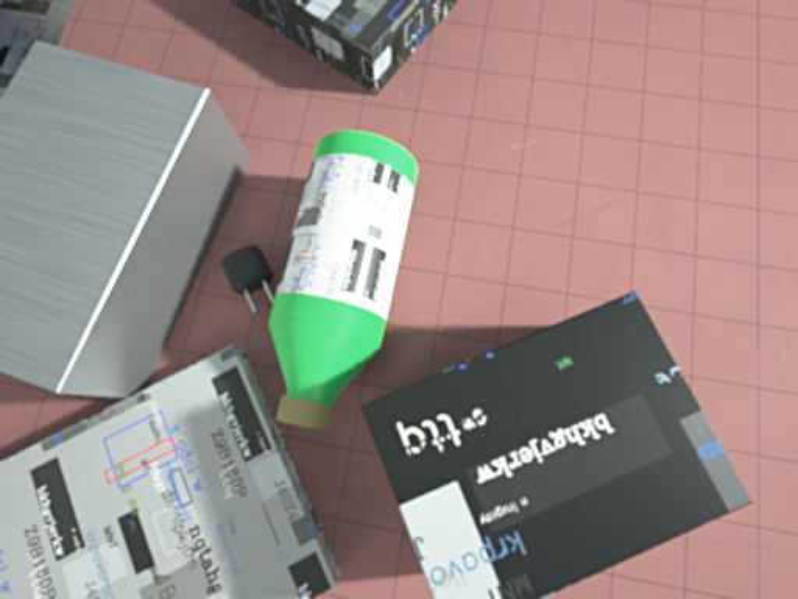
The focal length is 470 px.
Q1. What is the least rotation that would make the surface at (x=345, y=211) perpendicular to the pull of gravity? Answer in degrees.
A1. 3

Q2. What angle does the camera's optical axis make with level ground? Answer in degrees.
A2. 76

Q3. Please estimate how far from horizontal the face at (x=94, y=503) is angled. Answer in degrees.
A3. 0

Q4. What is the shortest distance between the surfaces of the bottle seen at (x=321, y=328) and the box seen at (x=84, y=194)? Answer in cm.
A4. 5.6

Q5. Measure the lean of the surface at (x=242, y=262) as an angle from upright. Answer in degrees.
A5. 89

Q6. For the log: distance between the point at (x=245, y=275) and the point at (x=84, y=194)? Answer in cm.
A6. 9.2

